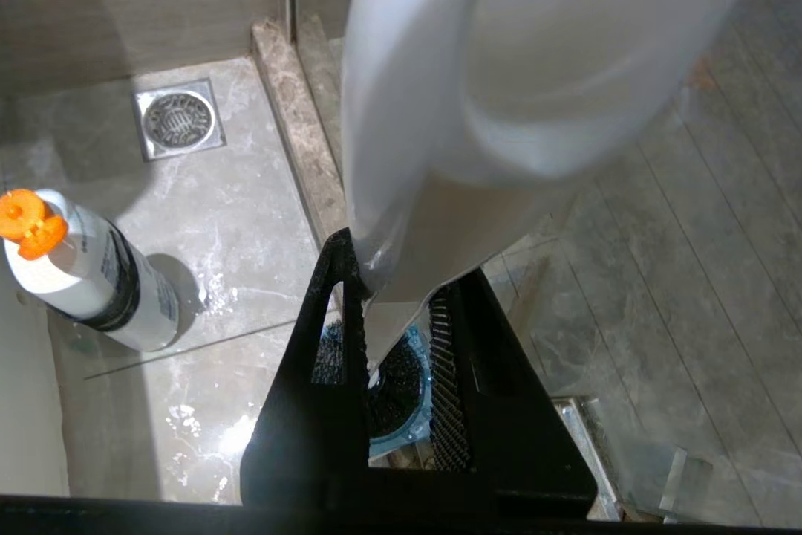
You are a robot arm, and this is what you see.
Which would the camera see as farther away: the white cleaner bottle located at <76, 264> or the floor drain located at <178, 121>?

The floor drain.

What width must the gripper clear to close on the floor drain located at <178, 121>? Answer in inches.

Approx. 3.8 in.

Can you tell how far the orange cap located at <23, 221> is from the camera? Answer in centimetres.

Approx. 27.4 cm.

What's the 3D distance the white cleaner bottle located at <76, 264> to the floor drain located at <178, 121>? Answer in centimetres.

Approx. 35.1 cm.

